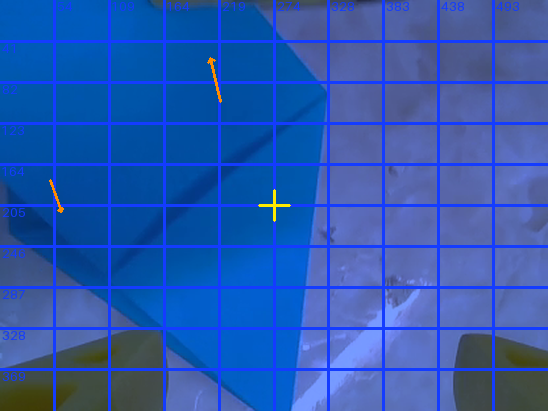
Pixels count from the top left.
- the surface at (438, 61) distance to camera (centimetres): 26.4
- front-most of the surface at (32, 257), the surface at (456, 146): surface at (32, 257)
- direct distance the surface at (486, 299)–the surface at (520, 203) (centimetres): 5.7
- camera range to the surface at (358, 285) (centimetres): 23.5
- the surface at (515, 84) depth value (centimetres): 28.2
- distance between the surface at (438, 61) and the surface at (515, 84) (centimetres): 5.4
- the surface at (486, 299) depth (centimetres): 25.9
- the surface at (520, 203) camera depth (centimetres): 27.3
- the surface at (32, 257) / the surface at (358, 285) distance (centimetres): 13.3
